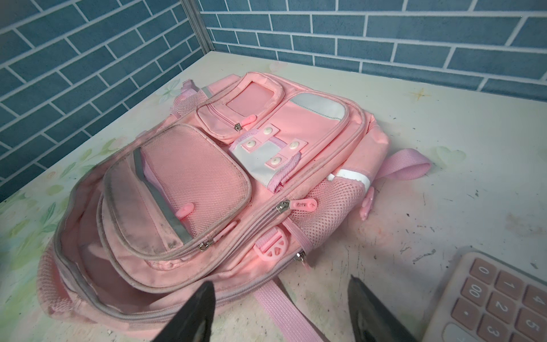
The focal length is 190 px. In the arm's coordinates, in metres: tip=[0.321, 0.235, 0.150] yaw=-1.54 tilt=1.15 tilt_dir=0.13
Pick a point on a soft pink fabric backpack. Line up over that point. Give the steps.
Soft pink fabric backpack: at (207, 165)
Spot straight below the gripper: (303, 317)
Error right in the image ≈ -0.107 m
Error up in the image ≈ 0.153 m
Image right, in the arm's axes = (cos(yaw), sin(yaw)) = (cos(-1.54), sin(-1.54)) = (0.031, -1.000)
Image up, in the arm's axes = (-sin(yaw), cos(yaw)) = (1.000, 0.031)
Move = error right * image right + error up * image up = -0.107 * (0.031, -1.000) + 0.153 * (1.000, 0.031) = (0.150, 0.112) m
New position = tip + move = (0.321, 0.235) + (0.150, 0.112) = (0.471, 0.347) m
Length of the move = sqrt(0.150^2 + 0.112^2) = 0.187 m
Lined up before the move (within 0.02 m)? 0.187 >= 0.02, so no
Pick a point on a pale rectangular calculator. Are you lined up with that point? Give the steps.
Pale rectangular calculator: at (449, 308)
Spot straight below the gripper: (303, 317)
Error right in the image ≈ 0.133 m
Error up in the image ≈ 0.002 m
Image right, in the arm's axes = (cos(yaw), sin(yaw)) = (cos(-1.54), sin(-1.54)) = (0.031, -1.000)
Image up, in the arm's axes = (-sin(yaw), cos(yaw)) = (1.000, 0.031)
Move = error right * image right + error up * image up = 0.133 * (0.031, -1.000) + 0.002 * (1.000, 0.031) = (0.006, -0.133) m
New position = tip + move = (0.321, 0.235) + (0.006, -0.133) = (0.327, 0.102) m
Length of the move = sqrt(0.006^2 + (-0.133)^2) = 0.133 m
Lined up (within 0.02 m)? 0.133 >= 0.02, so no
